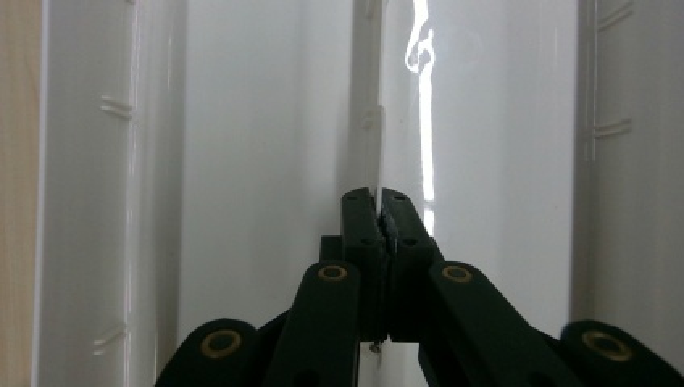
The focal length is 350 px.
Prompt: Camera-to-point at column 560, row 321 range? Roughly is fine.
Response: ~21 centimetres.

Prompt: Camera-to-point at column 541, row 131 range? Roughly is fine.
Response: ~20 centimetres.

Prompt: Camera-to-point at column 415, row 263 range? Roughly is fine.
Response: ~9 centimetres.

